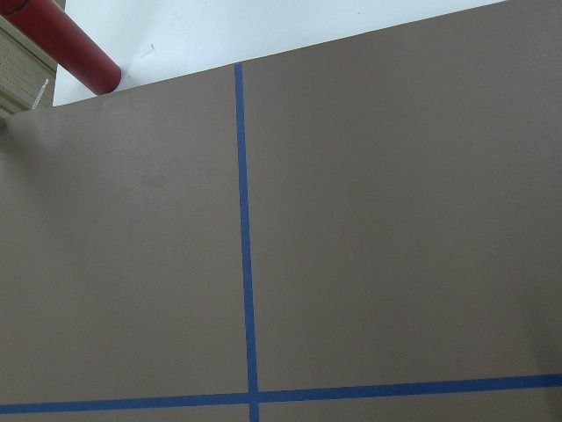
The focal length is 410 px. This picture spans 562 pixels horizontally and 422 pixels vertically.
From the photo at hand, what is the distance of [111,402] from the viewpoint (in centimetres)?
44.4

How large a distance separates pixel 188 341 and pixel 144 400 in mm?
77

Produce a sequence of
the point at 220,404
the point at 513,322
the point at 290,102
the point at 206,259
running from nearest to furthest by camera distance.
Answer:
1. the point at 513,322
2. the point at 220,404
3. the point at 206,259
4. the point at 290,102

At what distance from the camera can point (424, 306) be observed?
39.3 cm

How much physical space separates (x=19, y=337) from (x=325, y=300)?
0.377 metres

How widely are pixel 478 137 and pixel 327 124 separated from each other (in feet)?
0.532

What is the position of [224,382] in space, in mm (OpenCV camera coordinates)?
(-59, 174, 420)

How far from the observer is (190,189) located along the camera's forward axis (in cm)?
49.6

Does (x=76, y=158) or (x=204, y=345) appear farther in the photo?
(x=76, y=158)

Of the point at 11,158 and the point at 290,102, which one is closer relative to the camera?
the point at 290,102

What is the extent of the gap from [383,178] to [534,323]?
194mm

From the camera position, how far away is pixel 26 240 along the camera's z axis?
53.6 cm

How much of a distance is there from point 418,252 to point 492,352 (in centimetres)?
11.0

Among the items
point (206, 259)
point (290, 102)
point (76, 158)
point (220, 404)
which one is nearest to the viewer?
point (220, 404)

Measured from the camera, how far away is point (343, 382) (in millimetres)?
392

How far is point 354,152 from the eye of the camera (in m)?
0.457

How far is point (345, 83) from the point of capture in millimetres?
485

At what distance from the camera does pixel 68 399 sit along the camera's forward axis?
45.7 centimetres

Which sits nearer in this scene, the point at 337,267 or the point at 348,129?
the point at 337,267

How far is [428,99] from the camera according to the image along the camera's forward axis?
0.453m

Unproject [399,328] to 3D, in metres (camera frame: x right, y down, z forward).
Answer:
(0.113, 0.111, 0.394)

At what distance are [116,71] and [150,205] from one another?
0.328m

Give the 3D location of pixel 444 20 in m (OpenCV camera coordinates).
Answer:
(0.191, -0.225, 0.477)
